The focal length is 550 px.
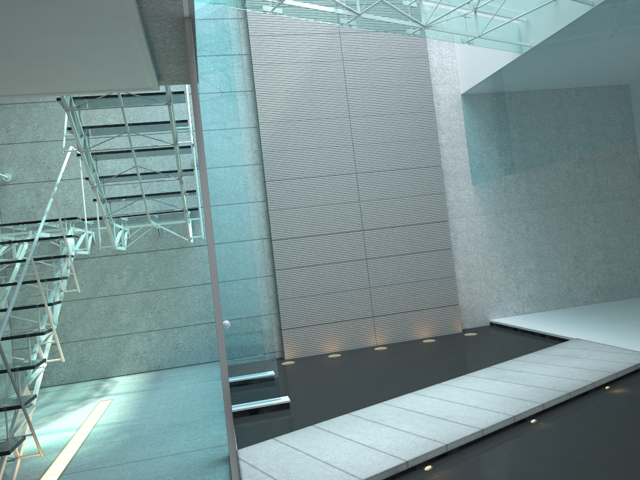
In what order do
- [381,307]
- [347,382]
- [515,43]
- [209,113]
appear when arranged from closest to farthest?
[209,113] < [347,382] < [515,43] < [381,307]

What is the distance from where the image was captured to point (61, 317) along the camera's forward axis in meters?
5.48

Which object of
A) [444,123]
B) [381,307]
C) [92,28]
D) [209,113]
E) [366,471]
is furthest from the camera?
[444,123]

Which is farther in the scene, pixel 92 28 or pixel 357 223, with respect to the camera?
pixel 357 223

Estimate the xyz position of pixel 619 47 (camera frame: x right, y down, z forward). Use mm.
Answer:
(2192, -1268, 4060)

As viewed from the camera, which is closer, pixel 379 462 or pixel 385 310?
pixel 379 462

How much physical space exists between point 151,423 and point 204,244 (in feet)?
7.65

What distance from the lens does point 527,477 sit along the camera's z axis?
2.46 m

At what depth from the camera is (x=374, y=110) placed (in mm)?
6083

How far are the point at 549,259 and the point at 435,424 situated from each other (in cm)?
412

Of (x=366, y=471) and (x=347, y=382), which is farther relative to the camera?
(x=347, y=382)

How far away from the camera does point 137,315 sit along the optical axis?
18.4 ft

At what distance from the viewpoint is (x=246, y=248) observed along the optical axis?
4015 millimetres

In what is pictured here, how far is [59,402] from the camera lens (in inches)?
185

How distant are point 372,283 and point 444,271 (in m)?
0.83

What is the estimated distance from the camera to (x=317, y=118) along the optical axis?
5954mm

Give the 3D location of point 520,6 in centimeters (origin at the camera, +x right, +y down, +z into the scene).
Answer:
(176, -188, 485)

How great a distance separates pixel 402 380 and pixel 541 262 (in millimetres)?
3072

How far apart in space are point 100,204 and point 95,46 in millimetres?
2172

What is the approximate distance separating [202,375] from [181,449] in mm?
1999

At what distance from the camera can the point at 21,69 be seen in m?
2.48

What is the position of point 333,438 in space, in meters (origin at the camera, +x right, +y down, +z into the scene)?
(0.07, 1.20, 3.06)

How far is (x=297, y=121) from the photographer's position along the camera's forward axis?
5905 mm
